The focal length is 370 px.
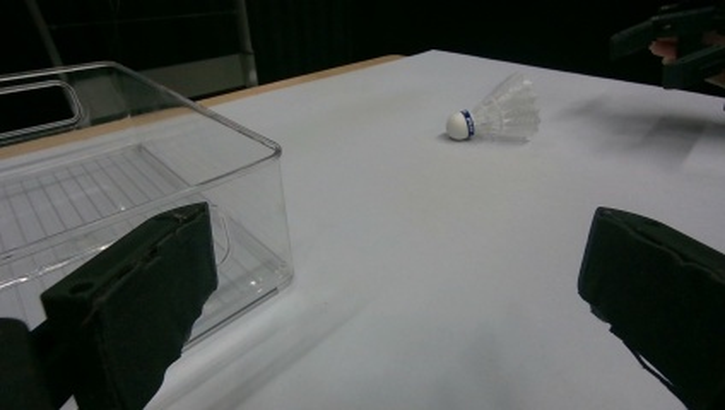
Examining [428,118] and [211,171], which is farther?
[428,118]

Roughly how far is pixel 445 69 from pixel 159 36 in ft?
4.650

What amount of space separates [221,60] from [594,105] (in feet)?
5.526

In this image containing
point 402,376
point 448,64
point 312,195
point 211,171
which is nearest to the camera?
point 402,376

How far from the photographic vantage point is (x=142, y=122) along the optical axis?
0.313 meters

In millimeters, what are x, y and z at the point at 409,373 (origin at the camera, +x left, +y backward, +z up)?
(-20, -161, -73)

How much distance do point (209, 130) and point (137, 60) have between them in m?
1.624

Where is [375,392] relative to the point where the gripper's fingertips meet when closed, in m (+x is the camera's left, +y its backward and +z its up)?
(0.004, -0.040, -0.070)

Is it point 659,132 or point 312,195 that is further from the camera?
point 659,132

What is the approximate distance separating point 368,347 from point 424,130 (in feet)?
0.866

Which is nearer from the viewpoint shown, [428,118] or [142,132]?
[142,132]

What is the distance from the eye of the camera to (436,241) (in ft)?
0.773

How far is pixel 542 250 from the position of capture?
0.230 m

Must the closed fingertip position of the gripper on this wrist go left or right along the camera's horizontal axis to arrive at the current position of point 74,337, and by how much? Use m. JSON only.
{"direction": "left", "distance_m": 0.053}

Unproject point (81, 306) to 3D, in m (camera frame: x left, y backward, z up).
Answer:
(0.041, -0.054, -0.015)

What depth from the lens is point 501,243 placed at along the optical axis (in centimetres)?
23.4

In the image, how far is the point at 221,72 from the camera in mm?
1756

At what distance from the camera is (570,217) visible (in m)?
0.259

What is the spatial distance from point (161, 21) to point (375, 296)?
1739mm

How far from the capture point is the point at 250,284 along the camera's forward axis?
184 mm

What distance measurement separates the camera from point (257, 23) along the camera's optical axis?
1776 mm

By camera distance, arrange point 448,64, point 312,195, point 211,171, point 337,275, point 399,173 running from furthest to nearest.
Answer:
point 448,64
point 399,173
point 312,195
point 211,171
point 337,275

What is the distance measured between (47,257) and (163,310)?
0.079m

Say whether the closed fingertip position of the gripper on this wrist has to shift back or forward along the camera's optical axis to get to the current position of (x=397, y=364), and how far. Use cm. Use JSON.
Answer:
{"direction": "forward", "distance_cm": 5.1}

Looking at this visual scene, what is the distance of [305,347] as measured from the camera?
0.171 meters

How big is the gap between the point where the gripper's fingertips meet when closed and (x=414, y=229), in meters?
0.134

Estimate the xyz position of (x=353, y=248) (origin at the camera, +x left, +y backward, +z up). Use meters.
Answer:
(0.006, -0.228, -0.026)
